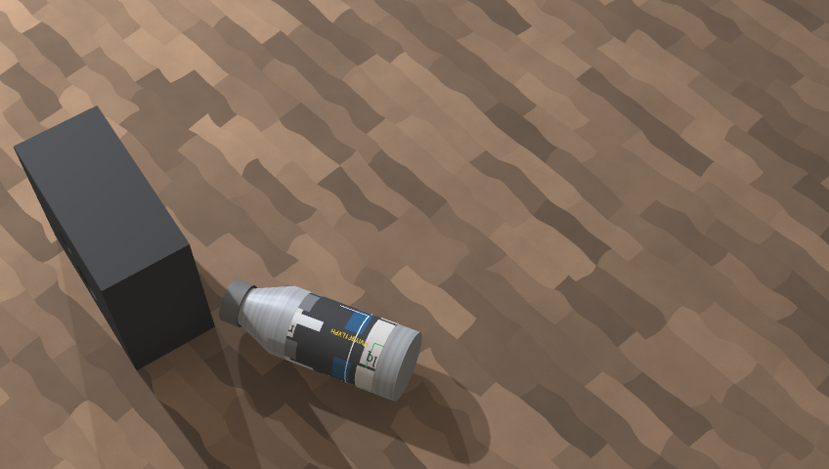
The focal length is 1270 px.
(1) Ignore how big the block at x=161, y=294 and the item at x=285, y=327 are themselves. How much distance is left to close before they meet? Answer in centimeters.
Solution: 1 cm
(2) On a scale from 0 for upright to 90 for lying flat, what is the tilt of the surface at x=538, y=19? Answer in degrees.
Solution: 90 deg
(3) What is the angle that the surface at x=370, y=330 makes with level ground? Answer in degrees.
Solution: 10 deg
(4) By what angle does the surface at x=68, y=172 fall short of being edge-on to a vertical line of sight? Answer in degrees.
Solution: 90 deg
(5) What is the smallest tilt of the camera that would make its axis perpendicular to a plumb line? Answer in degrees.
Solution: 58 deg
